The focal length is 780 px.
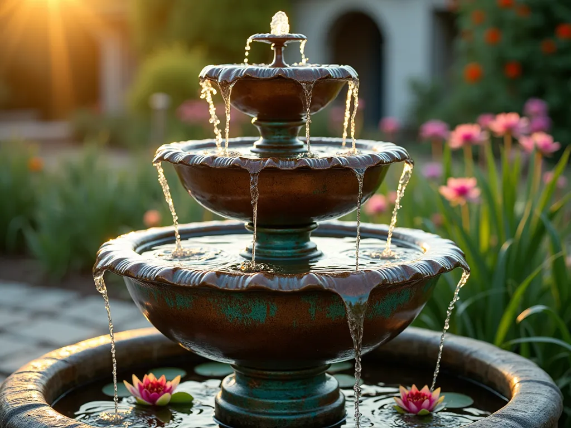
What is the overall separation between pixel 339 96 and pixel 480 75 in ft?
20.6

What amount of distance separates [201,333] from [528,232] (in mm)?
1757

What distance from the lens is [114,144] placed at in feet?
47.7

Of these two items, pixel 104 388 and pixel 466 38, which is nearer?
pixel 104 388

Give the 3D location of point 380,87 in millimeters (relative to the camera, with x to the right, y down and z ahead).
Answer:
(1933, -2579, 15773)

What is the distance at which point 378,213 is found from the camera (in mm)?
4207

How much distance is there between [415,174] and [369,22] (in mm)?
12023

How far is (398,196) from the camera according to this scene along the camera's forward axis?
2.48 meters

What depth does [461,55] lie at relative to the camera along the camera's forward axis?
40.0ft

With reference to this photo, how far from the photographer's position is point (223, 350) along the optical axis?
2.03 metres

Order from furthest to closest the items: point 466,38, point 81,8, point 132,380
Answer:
point 81,8 > point 466,38 > point 132,380

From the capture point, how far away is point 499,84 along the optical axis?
35.2 ft

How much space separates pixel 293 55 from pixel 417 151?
421 centimetres

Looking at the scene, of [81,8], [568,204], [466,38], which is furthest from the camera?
[81,8]

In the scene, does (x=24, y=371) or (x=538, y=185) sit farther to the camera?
(x=538, y=185)

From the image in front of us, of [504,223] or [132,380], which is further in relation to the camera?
[504,223]

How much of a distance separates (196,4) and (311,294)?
14.0m

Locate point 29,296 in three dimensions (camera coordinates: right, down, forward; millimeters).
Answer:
(-1649, 530, 5004)

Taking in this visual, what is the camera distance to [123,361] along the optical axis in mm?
2672

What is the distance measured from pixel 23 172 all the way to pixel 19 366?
288cm

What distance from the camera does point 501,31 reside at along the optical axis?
10570 millimetres

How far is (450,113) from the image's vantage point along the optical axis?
11438 mm

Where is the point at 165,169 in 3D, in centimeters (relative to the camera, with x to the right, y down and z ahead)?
(-100, -37, 645)
